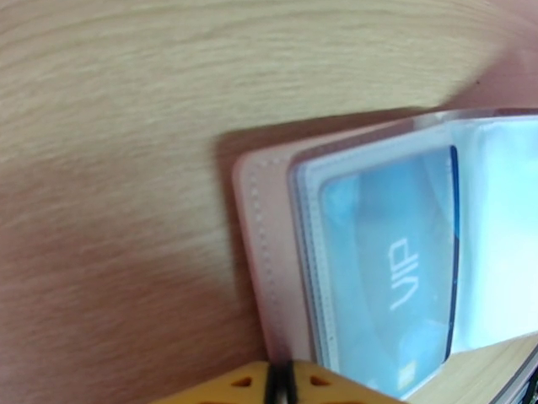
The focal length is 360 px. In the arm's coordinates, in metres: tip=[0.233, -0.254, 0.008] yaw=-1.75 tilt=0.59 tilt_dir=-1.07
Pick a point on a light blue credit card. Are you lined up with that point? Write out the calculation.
Light blue credit card: pixel (394, 264)
Where the gripper would land: (276, 367)
Error right in the image ~ 0.029 m
Error up in the image ~ 0.030 m
Image right, in the arm's axes = (cos(yaw), sin(yaw)) = (cos(-1.75), sin(-1.75)) = (-0.178, -0.984)
Image up, in the arm's axes = (-sin(yaw), cos(yaw)) = (0.984, -0.178)
Move = error right * image right + error up * image up = 0.029 * (-0.178, -0.984) + 0.030 * (0.984, -0.178) = (0.024, -0.034) m
New position = tip + move = (0.233, -0.254) + (0.024, -0.034) = (0.257, -0.288) m
Length of the move = sqrt(0.024**2 + (-0.034)**2) = 0.042 m
Lined up (within 0.02 m)? 0.042 >= 0.02, so no
